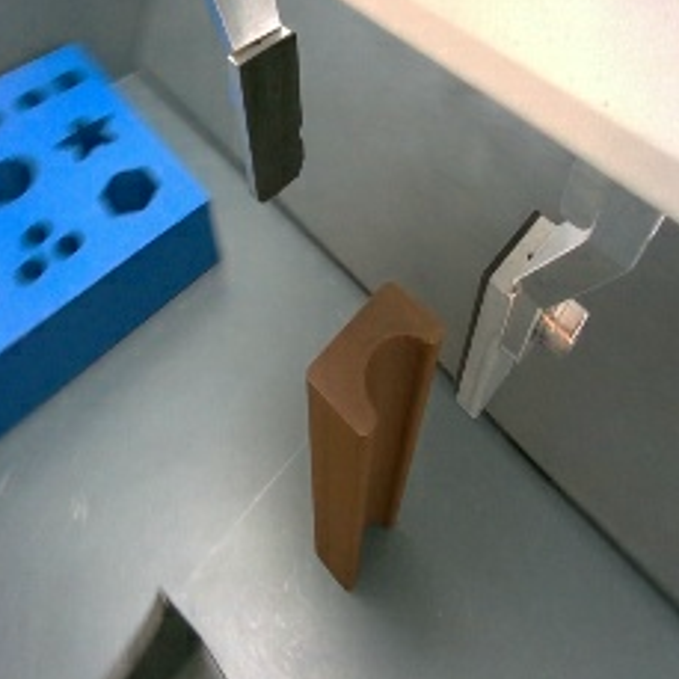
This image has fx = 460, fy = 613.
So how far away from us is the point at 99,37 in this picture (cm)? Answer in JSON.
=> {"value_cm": 48.3}
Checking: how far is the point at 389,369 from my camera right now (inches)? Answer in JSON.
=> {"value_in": 7.3}
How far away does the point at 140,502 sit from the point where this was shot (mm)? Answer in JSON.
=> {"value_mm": 296}
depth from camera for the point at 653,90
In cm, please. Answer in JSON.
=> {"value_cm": 6.2}
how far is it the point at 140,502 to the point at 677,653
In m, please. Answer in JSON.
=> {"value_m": 0.331}
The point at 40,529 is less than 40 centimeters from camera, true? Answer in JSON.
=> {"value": true}
